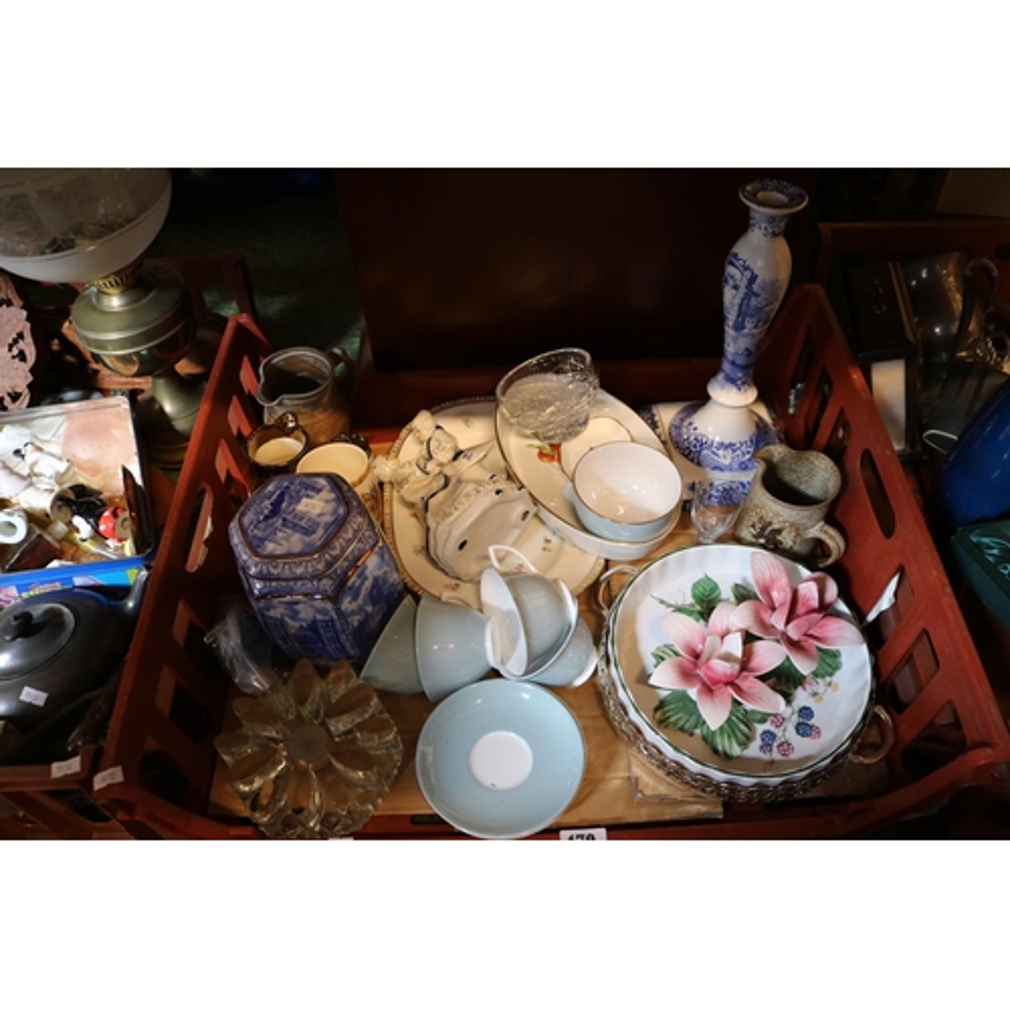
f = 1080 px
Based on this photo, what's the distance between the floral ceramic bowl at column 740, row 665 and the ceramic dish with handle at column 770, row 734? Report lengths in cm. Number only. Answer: 6.2
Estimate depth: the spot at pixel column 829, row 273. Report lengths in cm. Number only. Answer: 117.7
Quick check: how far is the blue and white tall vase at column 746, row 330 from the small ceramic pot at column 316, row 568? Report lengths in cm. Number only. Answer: 44.9
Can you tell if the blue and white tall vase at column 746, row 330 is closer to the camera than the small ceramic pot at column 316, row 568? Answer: Nope
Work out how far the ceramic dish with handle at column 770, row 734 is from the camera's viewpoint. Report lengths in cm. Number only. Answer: 90.2
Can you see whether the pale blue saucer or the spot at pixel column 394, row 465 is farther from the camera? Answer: spot at pixel column 394, row 465
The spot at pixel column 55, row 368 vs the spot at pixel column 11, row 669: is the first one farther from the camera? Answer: Yep
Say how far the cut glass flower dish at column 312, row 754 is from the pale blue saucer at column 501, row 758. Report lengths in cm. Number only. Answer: 15.7
